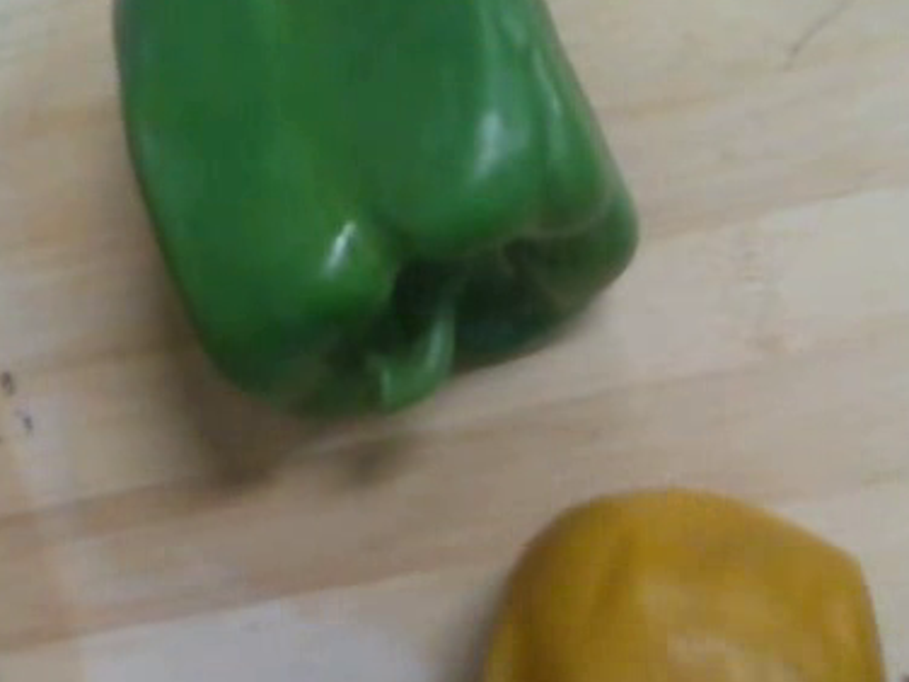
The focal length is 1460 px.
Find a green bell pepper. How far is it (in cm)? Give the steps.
Location: (361, 148)
Endpoints: (151, 218), (560, 41)
Span in pixels = √((560 − 151)² + (218 − 41)²) = 446 px
Real span ≈ 6.2 cm
Distance = focal length × real span ÷ span in pixels = 1460 × 6.2 ÷ 446 = 20.3 cm
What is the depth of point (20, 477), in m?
0.27
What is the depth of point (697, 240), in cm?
25.1
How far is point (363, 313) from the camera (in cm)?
20.3
